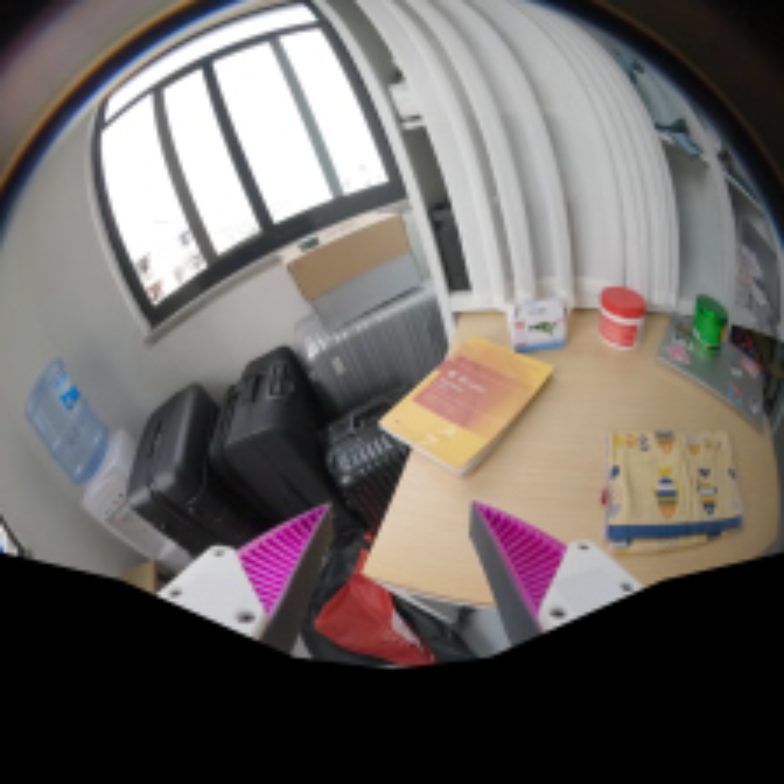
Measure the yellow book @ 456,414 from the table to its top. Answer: 2.9 cm.
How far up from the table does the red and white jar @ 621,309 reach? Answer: 8.9 cm.
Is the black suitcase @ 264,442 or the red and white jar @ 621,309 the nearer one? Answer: The red and white jar.
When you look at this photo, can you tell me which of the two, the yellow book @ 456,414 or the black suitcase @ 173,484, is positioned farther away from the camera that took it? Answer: The black suitcase.
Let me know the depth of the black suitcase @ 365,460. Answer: 72.5 cm.
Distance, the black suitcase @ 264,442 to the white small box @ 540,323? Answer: 62.9 cm.
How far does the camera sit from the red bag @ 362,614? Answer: 77.7 cm.
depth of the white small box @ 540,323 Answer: 46.9 cm.
